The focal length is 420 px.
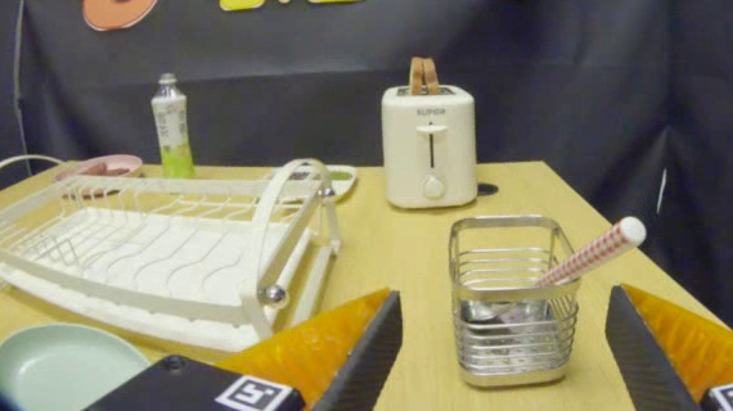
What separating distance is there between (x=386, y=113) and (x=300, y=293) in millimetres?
292

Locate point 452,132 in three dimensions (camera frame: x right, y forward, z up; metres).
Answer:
(0.108, 0.511, 0.106)

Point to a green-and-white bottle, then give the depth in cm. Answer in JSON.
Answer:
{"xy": [170, 127], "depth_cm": 65.2}

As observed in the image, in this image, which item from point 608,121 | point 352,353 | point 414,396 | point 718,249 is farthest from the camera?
point 608,121

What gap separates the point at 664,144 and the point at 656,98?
13.6cm

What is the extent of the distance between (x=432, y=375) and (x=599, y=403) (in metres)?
0.110

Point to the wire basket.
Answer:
(509, 298)

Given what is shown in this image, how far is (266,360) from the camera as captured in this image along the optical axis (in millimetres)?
111

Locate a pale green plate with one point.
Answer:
[62, 366]

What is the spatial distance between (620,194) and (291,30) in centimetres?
87.0

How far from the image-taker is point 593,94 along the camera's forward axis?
0.768 metres

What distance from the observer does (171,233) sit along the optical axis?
19.37 inches

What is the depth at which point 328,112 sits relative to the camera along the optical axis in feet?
2.804

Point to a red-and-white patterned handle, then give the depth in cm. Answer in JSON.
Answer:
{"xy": [592, 253], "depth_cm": 17.3}

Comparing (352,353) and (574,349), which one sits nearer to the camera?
(352,353)

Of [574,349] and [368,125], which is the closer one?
[574,349]

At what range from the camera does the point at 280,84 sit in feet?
2.767

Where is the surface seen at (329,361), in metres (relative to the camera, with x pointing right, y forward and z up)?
(-0.014, 0.111, -0.051)

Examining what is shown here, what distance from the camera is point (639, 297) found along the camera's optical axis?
0.115 metres

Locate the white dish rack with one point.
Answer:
[158, 256]

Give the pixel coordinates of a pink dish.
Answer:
(107, 166)

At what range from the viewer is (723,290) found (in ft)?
1.907

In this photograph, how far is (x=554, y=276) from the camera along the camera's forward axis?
20.9 cm
